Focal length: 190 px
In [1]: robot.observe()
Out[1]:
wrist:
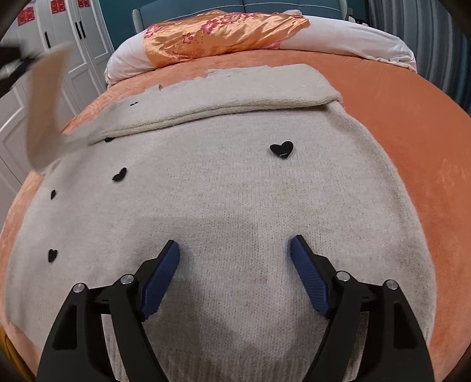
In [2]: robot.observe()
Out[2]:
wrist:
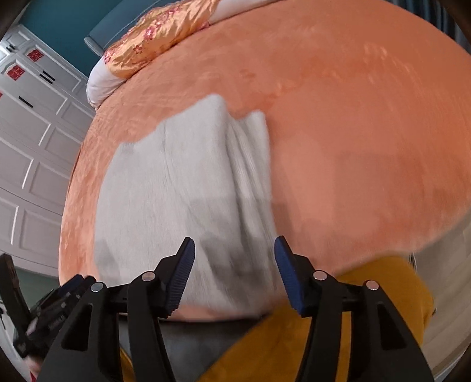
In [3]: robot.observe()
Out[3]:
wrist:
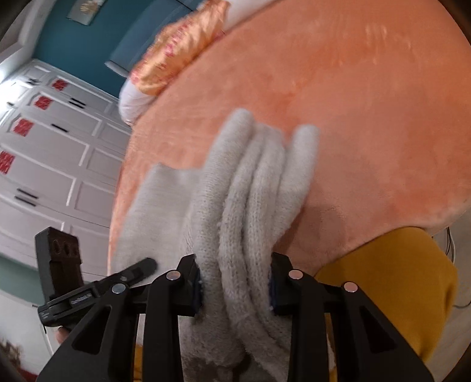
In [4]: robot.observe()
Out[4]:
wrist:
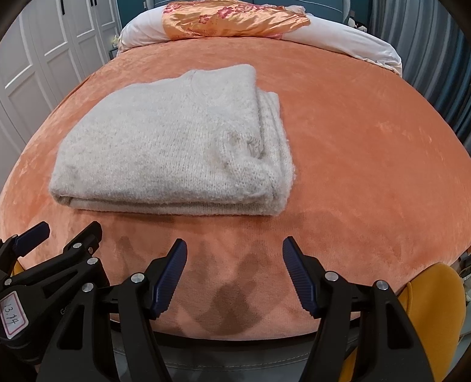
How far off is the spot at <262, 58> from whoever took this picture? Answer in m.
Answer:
0.432
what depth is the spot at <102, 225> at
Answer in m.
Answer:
0.159
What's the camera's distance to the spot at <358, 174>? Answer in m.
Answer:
0.196
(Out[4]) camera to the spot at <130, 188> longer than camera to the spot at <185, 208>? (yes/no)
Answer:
no
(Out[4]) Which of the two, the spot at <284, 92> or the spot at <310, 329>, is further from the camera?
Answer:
spot at <284, 92>
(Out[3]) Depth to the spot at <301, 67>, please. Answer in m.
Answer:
0.277
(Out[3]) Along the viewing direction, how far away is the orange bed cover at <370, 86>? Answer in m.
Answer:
0.178
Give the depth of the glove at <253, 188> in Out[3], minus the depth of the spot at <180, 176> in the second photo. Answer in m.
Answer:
-0.070
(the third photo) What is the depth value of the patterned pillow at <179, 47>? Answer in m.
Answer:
0.708
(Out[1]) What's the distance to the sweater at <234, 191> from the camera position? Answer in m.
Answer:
0.130
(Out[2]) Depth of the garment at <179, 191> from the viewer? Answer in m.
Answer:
0.181
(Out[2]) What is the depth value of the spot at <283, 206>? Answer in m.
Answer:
0.182
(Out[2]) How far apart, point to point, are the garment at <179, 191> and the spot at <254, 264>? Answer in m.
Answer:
0.100
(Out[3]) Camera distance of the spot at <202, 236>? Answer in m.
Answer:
0.100
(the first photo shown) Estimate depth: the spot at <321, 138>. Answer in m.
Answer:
0.151
